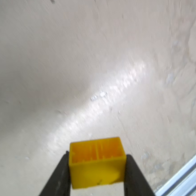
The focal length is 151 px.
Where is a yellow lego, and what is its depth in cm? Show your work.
Position in the image: (97, 168)
Endpoints: (69, 166), (126, 159)
Size in pixels = sqrt((126 - 69)**2 + (166 - 159)**2) = 57 px
True size ~ 3.1 cm
Distance from the camera = focal length * true size / size in pixels = 151 * 3.1 / 57 = 8.2 cm
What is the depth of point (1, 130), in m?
0.137
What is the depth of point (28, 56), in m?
0.131
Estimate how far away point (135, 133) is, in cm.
16.7
